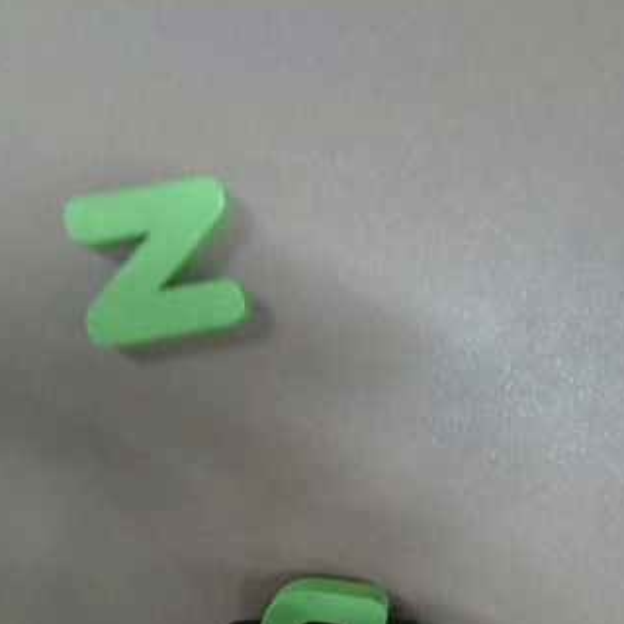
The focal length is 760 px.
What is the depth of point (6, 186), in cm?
15.0
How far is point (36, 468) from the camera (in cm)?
15.4
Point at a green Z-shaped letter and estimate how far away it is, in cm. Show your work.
Location: (157, 267)
Opposite edges: (143, 186), (173, 338)
Span in pixels = √((173 − 143)² + (338 − 186)²) = 155 px
Real span ≈ 3.0 cm
Distance from the camera = focal length × real span ÷ span in pixels = 760 × 3.0 ÷ 155 = 14.7 cm
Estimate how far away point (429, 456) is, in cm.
15.8
